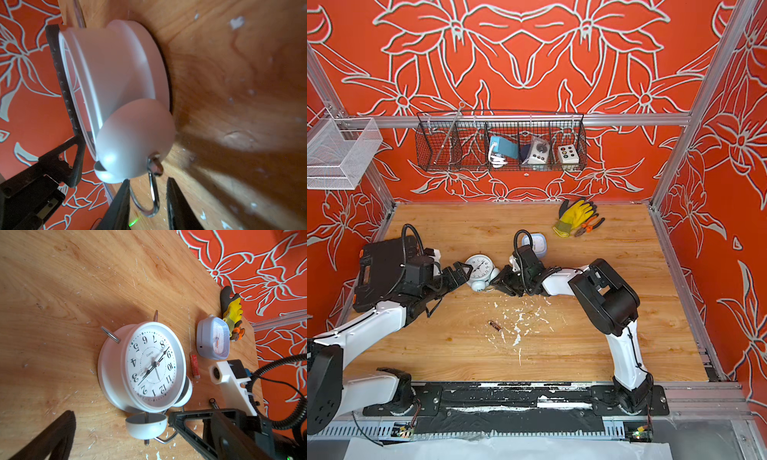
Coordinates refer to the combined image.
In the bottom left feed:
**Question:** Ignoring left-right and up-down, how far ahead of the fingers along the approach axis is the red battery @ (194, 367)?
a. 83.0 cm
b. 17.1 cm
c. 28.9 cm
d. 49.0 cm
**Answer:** b. 17.1 cm

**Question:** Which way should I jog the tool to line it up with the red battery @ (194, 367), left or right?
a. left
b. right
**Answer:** b. right

